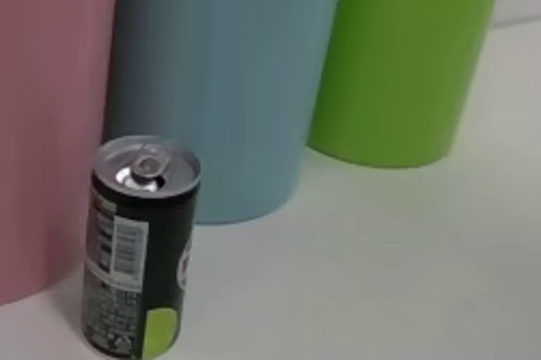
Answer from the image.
Which side of the can @ x=143, y=208 do I nudge, right or left, so it ends up farther from the middle of the image?
Right.
Is the claim 'the can @ x=143, y=208 is not on the right side of the photo' correct?
Yes.
